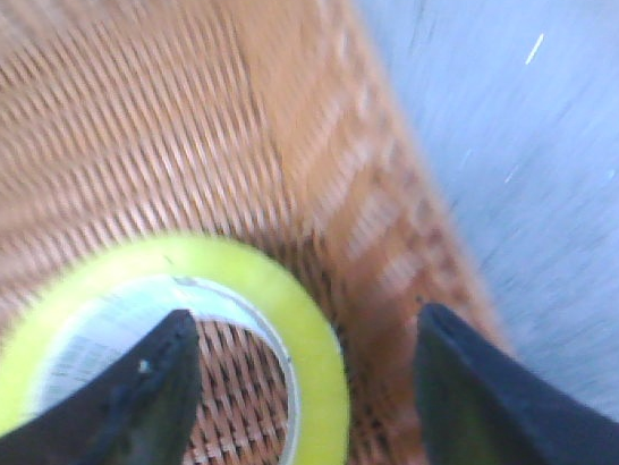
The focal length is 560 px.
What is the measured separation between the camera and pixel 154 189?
0.250m

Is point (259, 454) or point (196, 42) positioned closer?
point (259, 454)

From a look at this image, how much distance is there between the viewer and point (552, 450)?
0.066m

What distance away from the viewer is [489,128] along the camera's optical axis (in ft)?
0.882

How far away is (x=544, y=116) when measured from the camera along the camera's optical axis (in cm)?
26.9

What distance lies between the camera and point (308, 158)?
0.232 m

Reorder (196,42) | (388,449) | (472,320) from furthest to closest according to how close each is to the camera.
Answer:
(196,42) → (388,449) → (472,320)

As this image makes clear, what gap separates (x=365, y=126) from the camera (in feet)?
0.634

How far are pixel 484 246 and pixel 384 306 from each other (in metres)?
0.072

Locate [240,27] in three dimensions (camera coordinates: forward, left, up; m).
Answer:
(0.266, 0.033, 0.098)

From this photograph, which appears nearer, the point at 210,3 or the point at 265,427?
the point at 265,427

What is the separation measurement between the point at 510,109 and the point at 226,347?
17.4cm

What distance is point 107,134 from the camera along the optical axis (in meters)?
0.258

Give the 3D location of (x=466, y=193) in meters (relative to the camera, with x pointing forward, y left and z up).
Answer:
(0.260, -0.073, 0.018)

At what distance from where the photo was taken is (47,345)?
0.588 ft

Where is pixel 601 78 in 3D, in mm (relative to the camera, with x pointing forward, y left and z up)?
(273, -142, 75)

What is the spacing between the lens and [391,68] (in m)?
0.280

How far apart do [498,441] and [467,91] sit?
23.0 centimetres

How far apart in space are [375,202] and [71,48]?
0.177 meters

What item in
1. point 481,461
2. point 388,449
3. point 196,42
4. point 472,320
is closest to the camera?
point 481,461

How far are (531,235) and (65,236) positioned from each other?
0.206 m

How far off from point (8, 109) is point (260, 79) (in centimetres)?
12.0
